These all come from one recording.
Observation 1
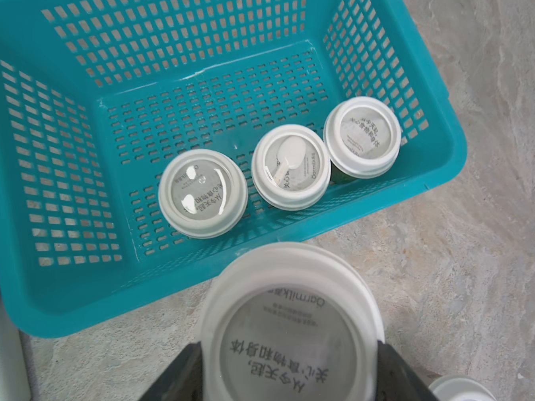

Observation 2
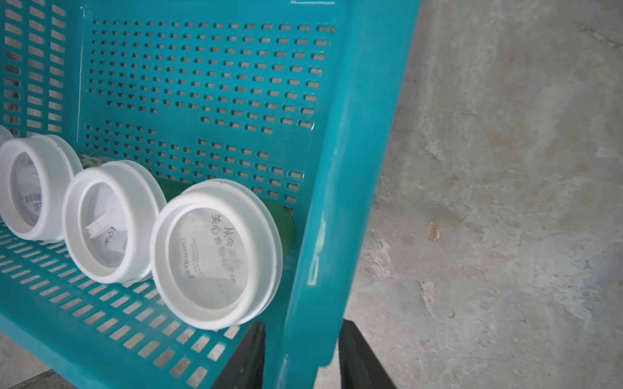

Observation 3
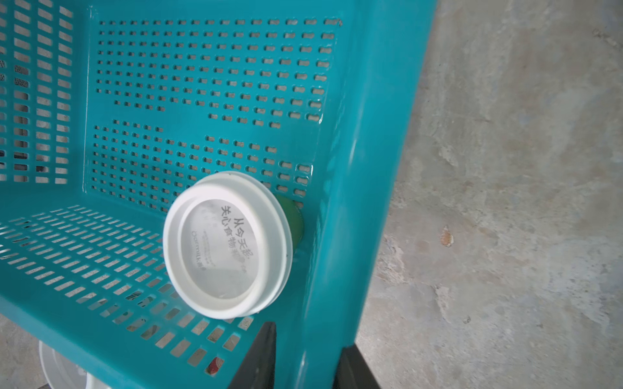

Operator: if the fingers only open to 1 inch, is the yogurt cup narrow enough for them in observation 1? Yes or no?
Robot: No
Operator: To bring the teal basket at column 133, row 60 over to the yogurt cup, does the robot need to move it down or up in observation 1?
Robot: Down
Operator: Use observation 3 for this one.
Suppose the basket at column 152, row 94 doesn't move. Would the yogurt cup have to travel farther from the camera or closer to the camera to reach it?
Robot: Farther
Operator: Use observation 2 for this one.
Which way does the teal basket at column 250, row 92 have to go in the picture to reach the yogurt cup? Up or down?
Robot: Down
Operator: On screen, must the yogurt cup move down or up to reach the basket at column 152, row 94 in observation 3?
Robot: Up
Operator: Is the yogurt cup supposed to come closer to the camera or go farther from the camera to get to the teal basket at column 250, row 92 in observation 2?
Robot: Farther
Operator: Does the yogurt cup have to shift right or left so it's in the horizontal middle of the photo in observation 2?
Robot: Right
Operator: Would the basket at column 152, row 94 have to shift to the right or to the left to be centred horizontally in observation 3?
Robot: Right
